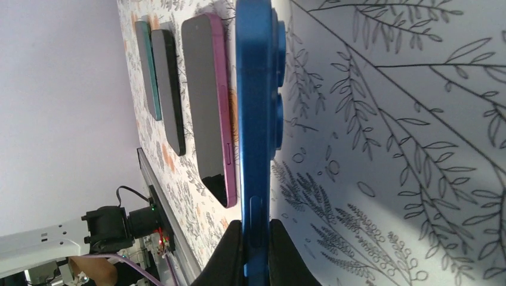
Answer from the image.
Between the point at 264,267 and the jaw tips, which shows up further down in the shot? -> The point at 264,267.
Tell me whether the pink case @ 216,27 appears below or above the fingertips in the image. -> Above.
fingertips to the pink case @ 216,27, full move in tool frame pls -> Left 28 millimetres, up 70 millimetres and forward 106 millimetres.
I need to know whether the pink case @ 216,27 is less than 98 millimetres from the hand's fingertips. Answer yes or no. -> No.
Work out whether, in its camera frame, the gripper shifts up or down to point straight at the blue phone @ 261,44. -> Up.
